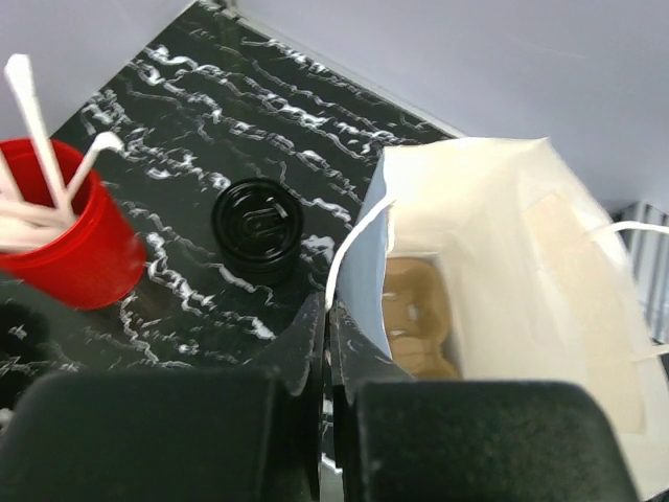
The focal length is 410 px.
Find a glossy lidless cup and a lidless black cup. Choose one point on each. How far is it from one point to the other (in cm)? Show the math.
Glossy lidless cup: at (91, 266), depth ≈ 36.0 cm
Lidless black cup: at (256, 217), depth ≈ 42.1 cm
Gap across the image ≈ 14.5 cm
Depth gap = 42.1 - 36.0 = 6.1 cm
Total distance = √(gap across the image² + depth gap²) = √(14.5² + 6.1²) = 15.7 cm
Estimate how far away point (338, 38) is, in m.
0.617
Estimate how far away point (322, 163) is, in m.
0.550
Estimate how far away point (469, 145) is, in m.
0.259
